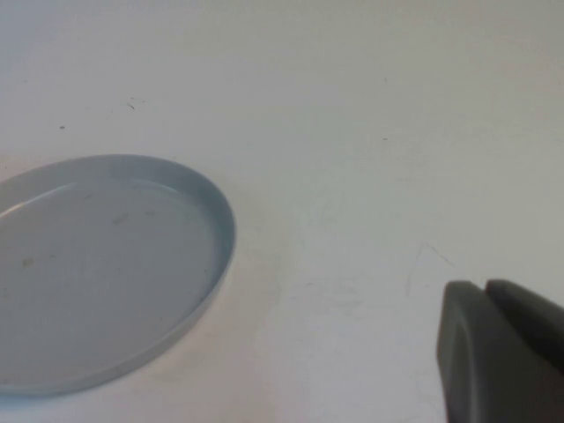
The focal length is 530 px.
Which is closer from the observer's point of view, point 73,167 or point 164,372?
point 164,372

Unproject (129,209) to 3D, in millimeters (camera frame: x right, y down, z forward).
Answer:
(-95, -5, 347)

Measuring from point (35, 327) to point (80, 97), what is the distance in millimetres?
247

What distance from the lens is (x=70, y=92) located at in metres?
0.47

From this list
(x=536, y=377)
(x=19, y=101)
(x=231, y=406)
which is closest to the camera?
(x=536, y=377)

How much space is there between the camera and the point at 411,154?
0.38m

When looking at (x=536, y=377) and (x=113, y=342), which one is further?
(x=113, y=342)

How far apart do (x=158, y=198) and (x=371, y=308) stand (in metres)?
0.16

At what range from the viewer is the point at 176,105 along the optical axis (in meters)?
0.45

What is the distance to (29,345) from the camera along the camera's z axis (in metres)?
0.27

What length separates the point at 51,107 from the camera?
0.45 metres

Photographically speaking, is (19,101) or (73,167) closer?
(73,167)

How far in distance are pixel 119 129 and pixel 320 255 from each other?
206mm

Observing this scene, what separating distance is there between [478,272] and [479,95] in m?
0.21

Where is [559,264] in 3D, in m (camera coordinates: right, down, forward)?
(0.159, 0.027, 0.300)

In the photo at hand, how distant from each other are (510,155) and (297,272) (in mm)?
190

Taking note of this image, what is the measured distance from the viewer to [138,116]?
435 mm

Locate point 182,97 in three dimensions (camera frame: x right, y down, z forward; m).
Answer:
(-0.079, -0.103, 0.458)

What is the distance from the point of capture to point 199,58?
1.683ft

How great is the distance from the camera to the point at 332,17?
1.911 ft

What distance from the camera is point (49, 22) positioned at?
59.1 cm

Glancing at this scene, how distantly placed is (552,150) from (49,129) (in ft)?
1.25

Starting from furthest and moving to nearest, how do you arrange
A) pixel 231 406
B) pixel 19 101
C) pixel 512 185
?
pixel 19 101, pixel 512 185, pixel 231 406
